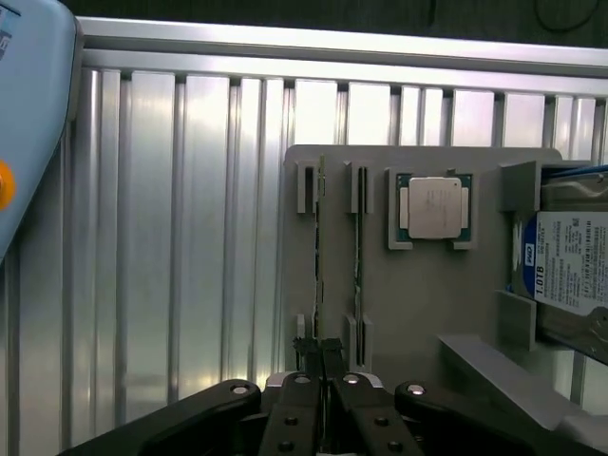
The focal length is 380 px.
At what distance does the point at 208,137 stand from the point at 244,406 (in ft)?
0.727

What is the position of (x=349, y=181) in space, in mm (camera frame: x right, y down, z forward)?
(32, -36, 265)

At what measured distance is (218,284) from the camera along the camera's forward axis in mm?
281

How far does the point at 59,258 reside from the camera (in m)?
0.275

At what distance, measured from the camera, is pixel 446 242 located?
0.909 ft

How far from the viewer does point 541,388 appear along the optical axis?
0.197 metres

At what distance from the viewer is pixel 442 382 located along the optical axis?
0.283 meters

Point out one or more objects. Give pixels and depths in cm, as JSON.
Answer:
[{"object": "ram", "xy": [319, 256], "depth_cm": 27.3}, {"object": "processor chip", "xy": [433, 207], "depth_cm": 26.2}]

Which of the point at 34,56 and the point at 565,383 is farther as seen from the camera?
the point at 565,383

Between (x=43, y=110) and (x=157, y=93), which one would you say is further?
(x=157, y=93)

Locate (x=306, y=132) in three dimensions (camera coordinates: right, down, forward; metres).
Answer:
(0.002, -0.074, 0.278)

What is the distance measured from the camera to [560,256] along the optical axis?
0.225 metres

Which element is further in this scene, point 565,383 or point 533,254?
point 565,383

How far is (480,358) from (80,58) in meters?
0.333

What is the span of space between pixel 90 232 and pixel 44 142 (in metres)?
0.070

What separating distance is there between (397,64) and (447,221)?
0.419 ft

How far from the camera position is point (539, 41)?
3.765 feet

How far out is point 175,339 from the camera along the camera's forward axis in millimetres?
282
